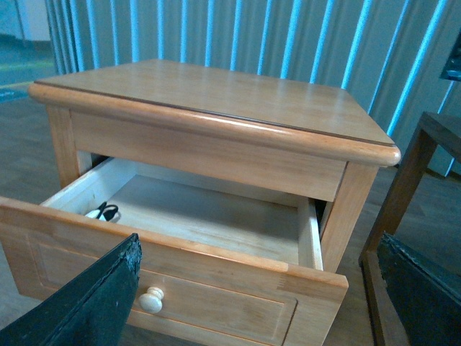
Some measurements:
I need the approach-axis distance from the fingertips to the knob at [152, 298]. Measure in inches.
About 4.5 in
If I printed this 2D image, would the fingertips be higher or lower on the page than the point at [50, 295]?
Higher
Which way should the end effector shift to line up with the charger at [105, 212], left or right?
Left
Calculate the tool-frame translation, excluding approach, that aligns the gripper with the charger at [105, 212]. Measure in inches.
7.9 in left, then 7.7 in down
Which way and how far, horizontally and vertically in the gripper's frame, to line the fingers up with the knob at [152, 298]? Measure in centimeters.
8.9 cm left, then 18.6 cm down
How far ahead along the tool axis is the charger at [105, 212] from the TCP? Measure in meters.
About 0.273 m
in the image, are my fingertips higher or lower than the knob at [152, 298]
Higher
